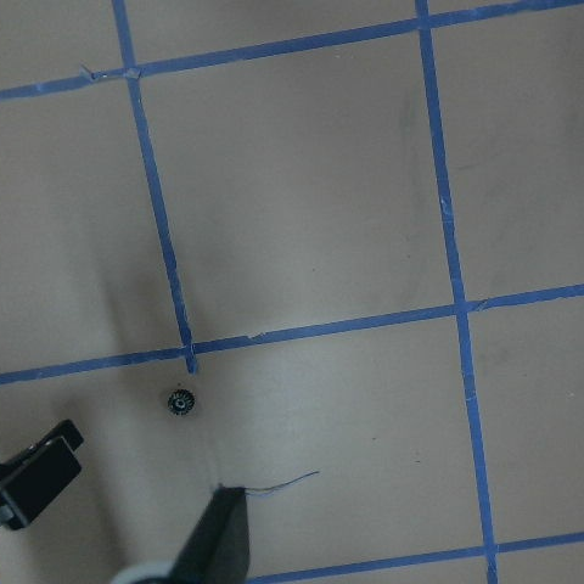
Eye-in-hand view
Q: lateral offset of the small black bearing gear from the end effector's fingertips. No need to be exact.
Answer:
That's 186 mm left.
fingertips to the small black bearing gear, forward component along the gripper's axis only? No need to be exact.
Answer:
Estimated 347 mm.
